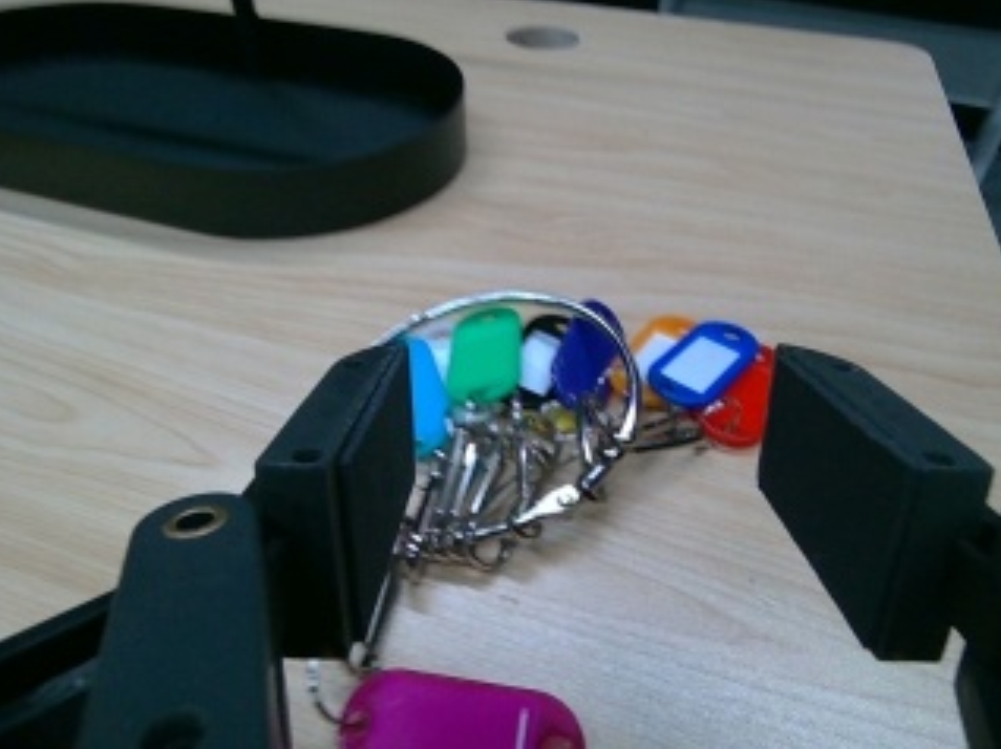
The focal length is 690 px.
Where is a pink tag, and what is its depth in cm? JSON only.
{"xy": [420, 709], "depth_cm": 13.1}
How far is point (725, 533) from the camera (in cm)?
17.3
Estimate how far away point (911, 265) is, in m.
0.266
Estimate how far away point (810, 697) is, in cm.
14.3
